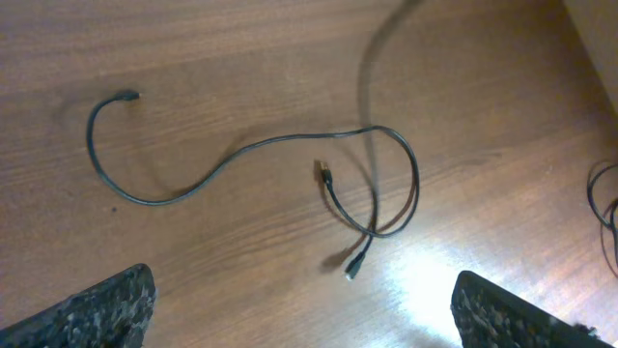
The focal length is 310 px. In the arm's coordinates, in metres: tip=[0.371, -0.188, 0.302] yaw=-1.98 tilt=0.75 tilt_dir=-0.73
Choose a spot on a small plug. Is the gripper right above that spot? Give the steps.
Small plug: pixel (352, 269)
Spot straight below the gripper: (234, 261)
Gap right in the picture ≈ 0.160 m
Gap up in the picture ≈ -0.010 m
Picture right, in the arm's axes = (cos(yaw), sin(yaw)) = (cos(-1.98), sin(-1.98)) = (-0.398, -0.917)
Picture up, in the arm's axes = (-sin(yaw), cos(yaw)) = (0.917, -0.398)
Move = gap right × picture right + gap up × picture up = 0.160 × (-0.398, -0.917) + (-0.010) × (0.917, -0.398) = (-0.073, -0.143) m
Goal = tip + move = (0.371, -0.188) + (-0.073, -0.143) = (0.298, -0.331) m
Distance to move = √((-0.073)² + (-0.143)²) = 0.161 m
Lined up (within 0.02 m)? 0.161 ≥ 0.02, so no
